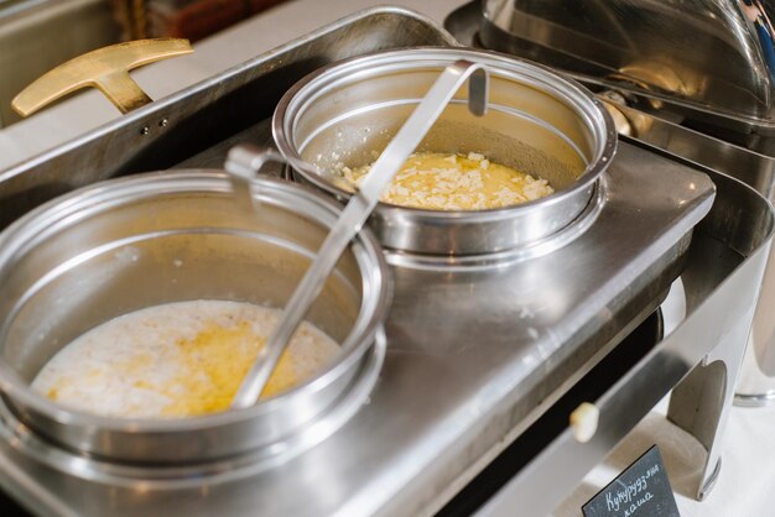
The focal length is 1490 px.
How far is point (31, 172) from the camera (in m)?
0.93
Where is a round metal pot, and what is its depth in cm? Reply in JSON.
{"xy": [503, 135], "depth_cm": 110.3}
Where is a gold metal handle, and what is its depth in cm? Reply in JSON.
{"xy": [100, 74], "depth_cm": 102.2}
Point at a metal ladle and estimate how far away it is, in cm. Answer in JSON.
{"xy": [352, 212], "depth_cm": 88.2}
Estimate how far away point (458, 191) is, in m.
1.07
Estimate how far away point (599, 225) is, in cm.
96.4
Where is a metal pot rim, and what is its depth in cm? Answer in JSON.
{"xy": [441, 59], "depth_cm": 106.2}
